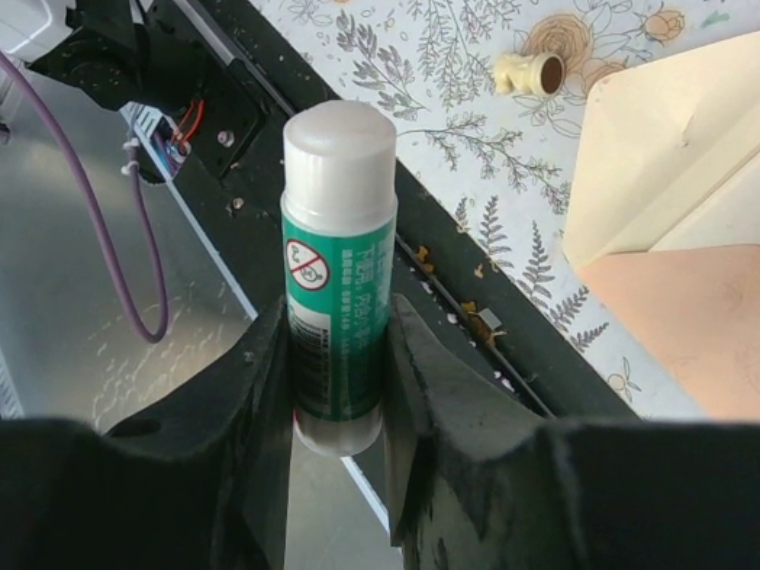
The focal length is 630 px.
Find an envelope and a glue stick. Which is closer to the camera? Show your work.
Envelope: pixel (757, 235), depth ≈ 29.1 cm
Glue stick: pixel (338, 200), depth ≈ 9.6 cm
Compare the depths: 9.6 < 29.1
Closer: glue stick
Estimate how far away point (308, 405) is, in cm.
12.5
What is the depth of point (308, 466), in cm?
44.1
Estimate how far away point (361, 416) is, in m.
0.124
